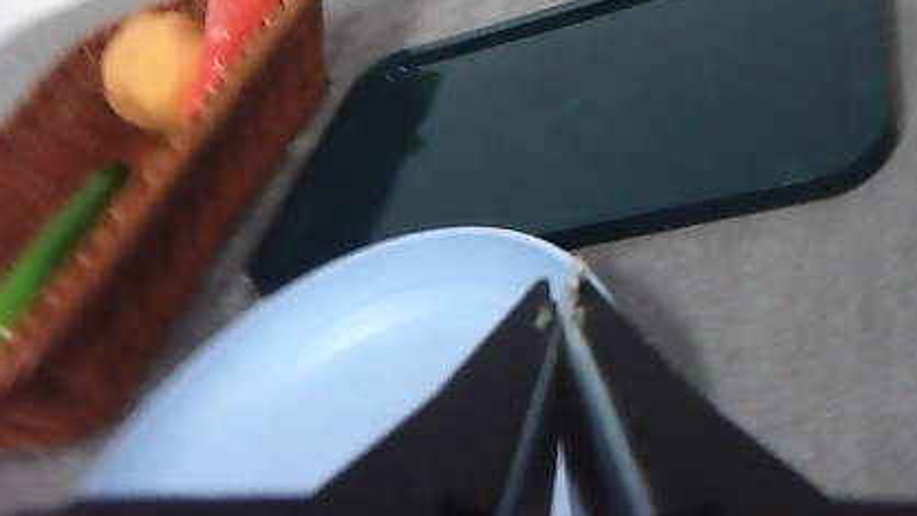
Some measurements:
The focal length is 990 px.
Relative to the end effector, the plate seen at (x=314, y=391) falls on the left.
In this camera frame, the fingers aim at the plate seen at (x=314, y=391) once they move down.
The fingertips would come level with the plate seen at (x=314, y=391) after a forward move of 18.6 cm.
